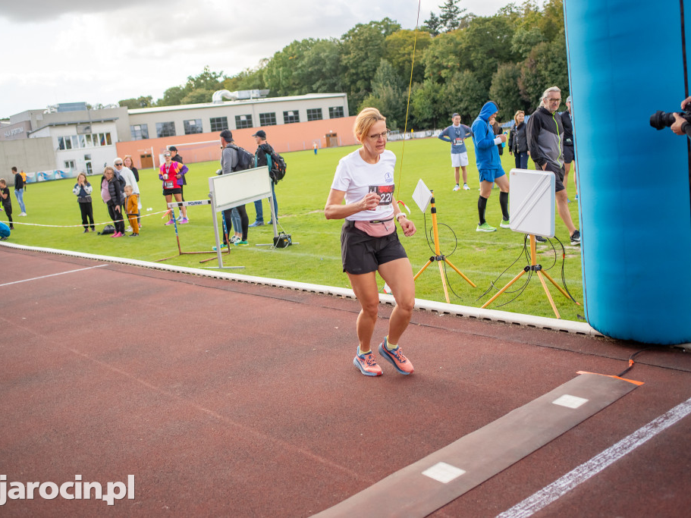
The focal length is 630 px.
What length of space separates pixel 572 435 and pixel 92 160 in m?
73.3

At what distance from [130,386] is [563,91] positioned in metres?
72.0

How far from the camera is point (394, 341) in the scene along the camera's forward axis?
5119 mm

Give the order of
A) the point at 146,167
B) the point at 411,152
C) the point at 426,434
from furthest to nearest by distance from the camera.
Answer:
1. the point at 146,167
2. the point at 411,152
3. the point at 426,434

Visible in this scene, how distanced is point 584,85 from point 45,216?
2438cm

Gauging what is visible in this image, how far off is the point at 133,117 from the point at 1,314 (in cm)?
7458

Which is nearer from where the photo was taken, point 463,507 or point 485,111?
point 463,507

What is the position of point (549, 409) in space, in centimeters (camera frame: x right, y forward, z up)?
(135, 415, -99)

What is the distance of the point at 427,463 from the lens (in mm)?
3634

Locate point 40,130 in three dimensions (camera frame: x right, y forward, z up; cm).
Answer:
(-3378, 6992, 1429)

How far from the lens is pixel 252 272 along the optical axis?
10127 mm

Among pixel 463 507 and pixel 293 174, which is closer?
pixel 463 507

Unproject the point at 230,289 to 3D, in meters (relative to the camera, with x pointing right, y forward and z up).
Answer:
(-1.65, 9.03, -0.44)

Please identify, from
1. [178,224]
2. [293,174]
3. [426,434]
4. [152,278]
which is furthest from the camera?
[293,174]

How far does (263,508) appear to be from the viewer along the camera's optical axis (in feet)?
11.0

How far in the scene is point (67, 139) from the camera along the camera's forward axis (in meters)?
70.2

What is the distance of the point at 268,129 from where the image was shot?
77.7 m

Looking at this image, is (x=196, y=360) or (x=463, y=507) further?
(x=196, y=360)

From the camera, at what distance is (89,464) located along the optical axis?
4078mm

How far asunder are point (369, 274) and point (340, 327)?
1896 millimetres

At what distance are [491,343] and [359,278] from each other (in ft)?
4.94

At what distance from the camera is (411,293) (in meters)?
4.81

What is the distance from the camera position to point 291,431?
14.0 feet
